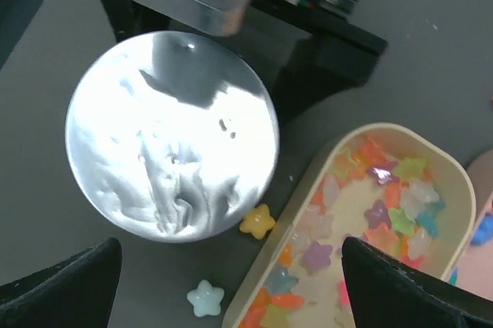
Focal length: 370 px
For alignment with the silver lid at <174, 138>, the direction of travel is left.
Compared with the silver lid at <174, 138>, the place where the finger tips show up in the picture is lower.
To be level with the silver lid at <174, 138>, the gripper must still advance 3.3 cm.
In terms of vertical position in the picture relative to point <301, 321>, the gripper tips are further up.
